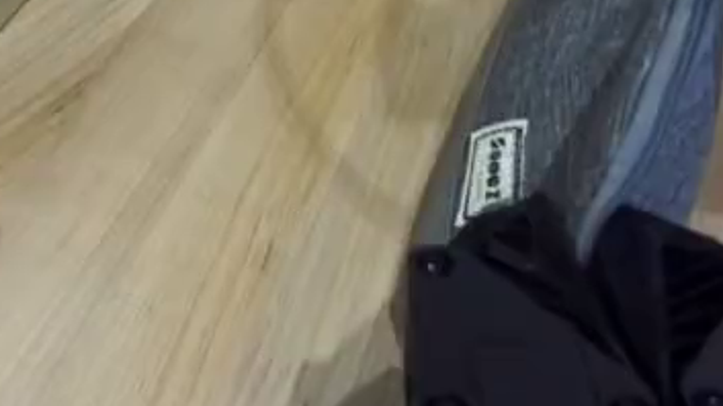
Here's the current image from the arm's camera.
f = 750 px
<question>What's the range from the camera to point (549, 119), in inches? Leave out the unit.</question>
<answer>8.3</answer>
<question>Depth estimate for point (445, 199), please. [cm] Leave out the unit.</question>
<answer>23.4</answer>
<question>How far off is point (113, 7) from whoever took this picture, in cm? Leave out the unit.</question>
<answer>28.1</answer>
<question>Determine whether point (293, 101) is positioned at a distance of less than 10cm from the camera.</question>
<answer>no</answer>
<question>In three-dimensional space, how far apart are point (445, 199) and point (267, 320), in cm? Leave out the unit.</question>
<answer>6.7</answer>
